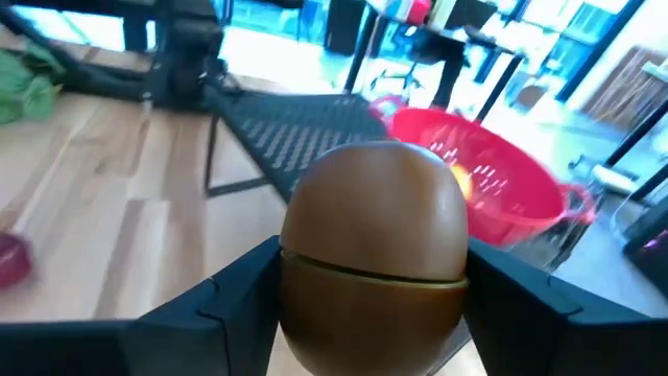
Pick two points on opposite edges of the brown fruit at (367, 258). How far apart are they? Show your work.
Real size ≈ 4.6 cm
Edge pixels: (281, 258), (466, 258)
Size in pixels = 466 - 281 = 185 px
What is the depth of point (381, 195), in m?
0.076
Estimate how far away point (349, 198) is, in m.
0.077
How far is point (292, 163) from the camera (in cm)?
31.3
